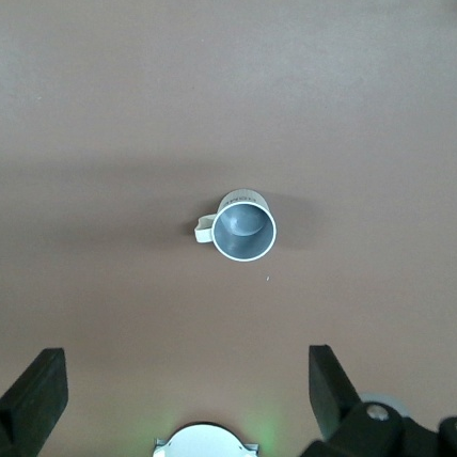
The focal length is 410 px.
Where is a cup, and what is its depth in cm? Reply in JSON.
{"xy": [240, 230], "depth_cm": 63.7}
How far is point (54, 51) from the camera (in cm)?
60.0
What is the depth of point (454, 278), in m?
0.641
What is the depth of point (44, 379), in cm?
13.0
